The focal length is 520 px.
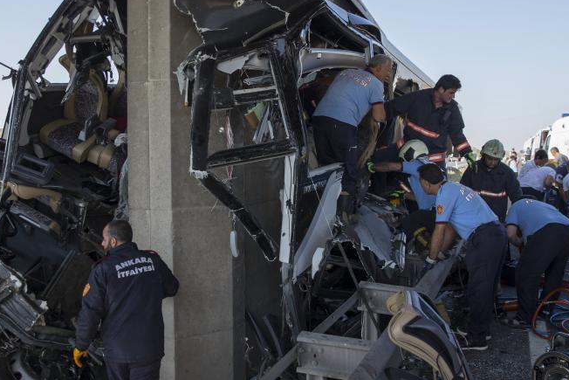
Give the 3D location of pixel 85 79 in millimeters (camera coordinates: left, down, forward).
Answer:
(1924, -1069, 4877)

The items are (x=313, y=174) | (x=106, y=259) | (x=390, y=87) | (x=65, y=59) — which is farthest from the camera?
(x=390, y=87)

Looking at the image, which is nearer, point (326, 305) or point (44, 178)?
point (44, 178)

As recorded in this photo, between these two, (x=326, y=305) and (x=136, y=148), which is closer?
(x=136, y=148)

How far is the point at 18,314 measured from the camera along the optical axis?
3.76m

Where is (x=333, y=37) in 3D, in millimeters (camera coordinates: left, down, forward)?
(-418, -1315, 4494)

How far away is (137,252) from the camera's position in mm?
3388

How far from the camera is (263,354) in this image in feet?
14.2

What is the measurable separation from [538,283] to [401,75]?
3.72 m

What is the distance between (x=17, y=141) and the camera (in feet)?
14.0

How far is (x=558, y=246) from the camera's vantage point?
17.3 feet

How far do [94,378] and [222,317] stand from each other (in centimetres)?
118

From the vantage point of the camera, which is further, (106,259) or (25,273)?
(25,273)

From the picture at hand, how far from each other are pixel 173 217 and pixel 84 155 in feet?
4.84

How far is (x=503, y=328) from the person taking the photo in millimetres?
5436

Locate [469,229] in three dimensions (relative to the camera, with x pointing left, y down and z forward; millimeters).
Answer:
(-1639, 341, 4849)

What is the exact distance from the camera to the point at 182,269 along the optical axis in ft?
12.6

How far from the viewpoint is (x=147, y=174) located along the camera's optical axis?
3.85 meters

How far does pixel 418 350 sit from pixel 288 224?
4.95 ft

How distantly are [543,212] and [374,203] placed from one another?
164 cm

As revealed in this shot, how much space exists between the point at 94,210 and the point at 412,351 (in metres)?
3.35

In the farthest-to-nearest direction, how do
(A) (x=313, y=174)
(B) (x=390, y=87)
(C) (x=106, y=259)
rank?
1. (B) (x=390, y=87)
2. (A) (x=313, y=174)
3. (C) (x=106, y=259)

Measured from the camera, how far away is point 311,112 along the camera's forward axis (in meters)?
5.27
